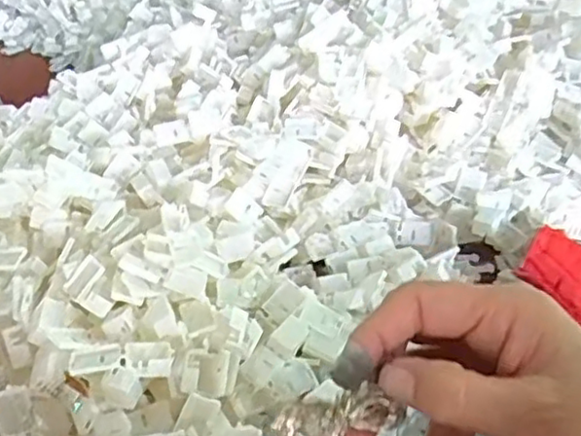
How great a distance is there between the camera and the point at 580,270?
480mm

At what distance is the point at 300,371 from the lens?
0.42 meters

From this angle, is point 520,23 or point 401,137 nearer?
point 401,137

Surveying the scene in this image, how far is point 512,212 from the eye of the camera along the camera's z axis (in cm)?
54.3

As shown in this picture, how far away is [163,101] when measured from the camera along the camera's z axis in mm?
616

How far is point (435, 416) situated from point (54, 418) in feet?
0.76

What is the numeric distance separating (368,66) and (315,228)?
6.06 inches

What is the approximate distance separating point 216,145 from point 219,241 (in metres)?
0.10

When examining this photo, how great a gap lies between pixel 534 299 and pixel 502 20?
1.580ft

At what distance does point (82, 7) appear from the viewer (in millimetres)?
920

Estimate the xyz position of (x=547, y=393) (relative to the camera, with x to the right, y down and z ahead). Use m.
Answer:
(0.090, 0.062, 0.235)

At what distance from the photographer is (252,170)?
505mm

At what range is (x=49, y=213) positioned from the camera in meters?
0.48

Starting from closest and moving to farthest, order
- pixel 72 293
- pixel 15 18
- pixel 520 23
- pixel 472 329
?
pixel 472 329 < pixel 72 293 < pixel 520 23 < pixel 15 18

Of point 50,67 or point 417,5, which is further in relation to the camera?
point 50,67

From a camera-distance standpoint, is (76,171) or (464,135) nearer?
(76,171)

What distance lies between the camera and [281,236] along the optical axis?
481mm

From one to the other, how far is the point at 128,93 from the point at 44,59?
0.33 metres

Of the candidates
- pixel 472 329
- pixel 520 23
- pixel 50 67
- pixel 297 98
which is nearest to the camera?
pixel 472 329

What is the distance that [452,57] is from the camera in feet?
1.97

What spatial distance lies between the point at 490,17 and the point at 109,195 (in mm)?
412

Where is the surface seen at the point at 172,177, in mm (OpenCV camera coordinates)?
(-91, -31, 513)

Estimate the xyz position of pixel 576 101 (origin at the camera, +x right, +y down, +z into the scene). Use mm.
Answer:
(261, -106, 615)
